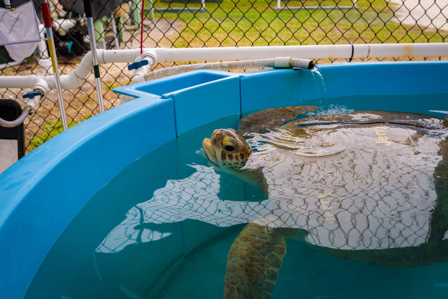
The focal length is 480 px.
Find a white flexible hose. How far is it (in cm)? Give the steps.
Location: (233, 67)
Opposite edges: (145, 73), (312, 61)
Span in the image = sqrt((312 - 145)^2 + (73 - 61)^2) = 167 px
Real span ≈ 80.0 cm
Depth = focal length * real span / span in the image = 480 * 80.0 / 167 = 229.9 cm
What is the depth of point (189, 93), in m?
2.02
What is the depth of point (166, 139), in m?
1.99
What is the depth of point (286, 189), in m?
1.70
